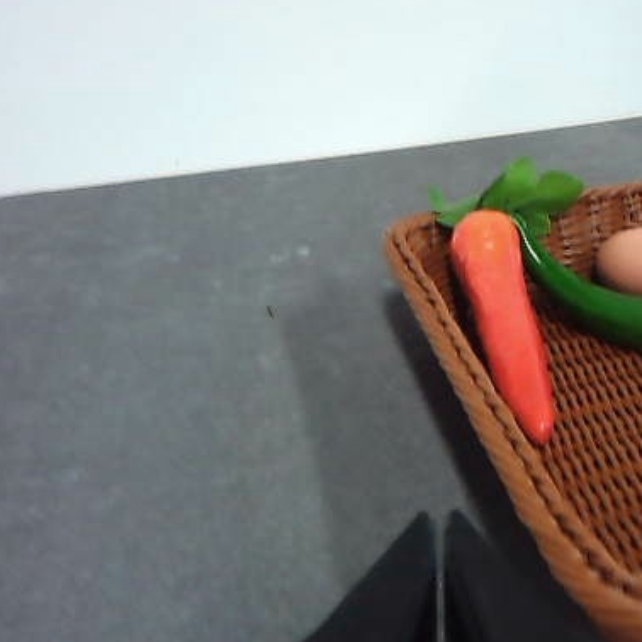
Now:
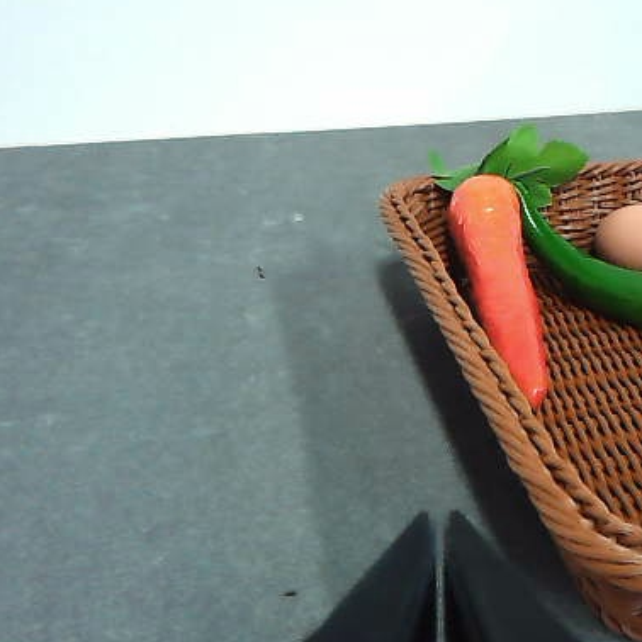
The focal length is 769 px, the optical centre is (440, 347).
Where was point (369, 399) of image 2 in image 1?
[381, 439]
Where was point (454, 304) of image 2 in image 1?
[458, 349]
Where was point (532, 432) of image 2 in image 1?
[539, 481]
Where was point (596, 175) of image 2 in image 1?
[594, 200]
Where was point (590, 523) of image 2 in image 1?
[596, 575]
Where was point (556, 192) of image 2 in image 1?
[555, 219]
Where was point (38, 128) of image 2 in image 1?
[46, 173]
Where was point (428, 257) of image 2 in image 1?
[432, 300]
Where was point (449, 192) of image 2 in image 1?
[449, 228]
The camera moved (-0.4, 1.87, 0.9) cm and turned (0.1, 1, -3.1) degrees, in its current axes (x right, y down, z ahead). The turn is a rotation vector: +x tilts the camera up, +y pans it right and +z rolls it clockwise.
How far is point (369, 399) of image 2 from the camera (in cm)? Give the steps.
Same point in image 1: (381, 439)
Lens distortion: small
With the camera's turn undone = (381, 439) rotated by (-0.1, -1, 3.1) degrees = (363, 437)
Shift in y = 437 - 399 = 38 px
Pixels from centre = 437 - 347 = 90 px
Depth = (focal length × move down - pixels from centre × move ahead) / shift = (769 × 1.87 - 90 × 0.9) / 38 = (1438.03 - 81) / 38 = 1357.03 / 38 = 35.7 cm
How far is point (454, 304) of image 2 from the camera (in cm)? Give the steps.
Same point in image 1: (458, 349)
Lens distortion: small
With the camera's turn undone = (458, 349) rotated by (-0.1, -1, 3.1) degrees = (444, 351)
Shift in y = 351 - 304 = 47 px
Pixels from centre = 351 - 347 = 4 px
Depth = (focal length × move down - pixels from centre × move ahead) / shift = (769 × 1.87 - 4 × 0.9) / 47 = (1438.03 - 3.6) / 47 = 1434.43 / 47 = 30.5 cm
